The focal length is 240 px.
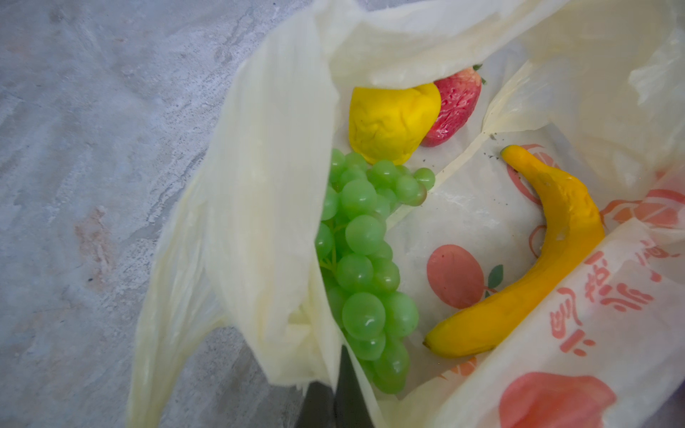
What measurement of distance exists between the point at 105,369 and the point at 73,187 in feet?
0.408

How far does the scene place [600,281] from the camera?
12.1 cm

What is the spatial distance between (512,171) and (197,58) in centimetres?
32.2

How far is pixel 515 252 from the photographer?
19.2 cm

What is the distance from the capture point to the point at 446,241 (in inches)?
7.44

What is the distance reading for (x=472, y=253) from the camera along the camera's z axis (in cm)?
18.7

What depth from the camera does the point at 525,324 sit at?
111 mm

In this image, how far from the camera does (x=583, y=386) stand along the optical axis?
96mm

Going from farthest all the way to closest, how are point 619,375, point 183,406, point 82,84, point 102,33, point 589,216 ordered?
point 102,33, point 82,84, point 589,216, point 183,406, point 619,375

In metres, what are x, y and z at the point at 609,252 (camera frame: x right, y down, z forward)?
(0.146, 0.018, 0.129)

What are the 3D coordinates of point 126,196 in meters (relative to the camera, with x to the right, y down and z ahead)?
(-0.155, -0.014, 0.176)

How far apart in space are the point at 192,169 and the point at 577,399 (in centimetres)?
25.2

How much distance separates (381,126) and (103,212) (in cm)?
20.3

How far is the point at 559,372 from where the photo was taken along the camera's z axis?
0.101 m

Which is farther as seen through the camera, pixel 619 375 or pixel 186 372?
pixel 186 372

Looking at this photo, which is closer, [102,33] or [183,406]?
[183,406]

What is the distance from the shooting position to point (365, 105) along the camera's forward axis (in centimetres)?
16.5

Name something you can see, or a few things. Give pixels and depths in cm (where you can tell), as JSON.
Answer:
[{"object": "dented yellow toy citrus", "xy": [392, 118], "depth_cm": 16.2}, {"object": "yellow toy banana", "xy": [548, 266]}, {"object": "red toy strawberry", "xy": [456, 107], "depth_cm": 20.0}]
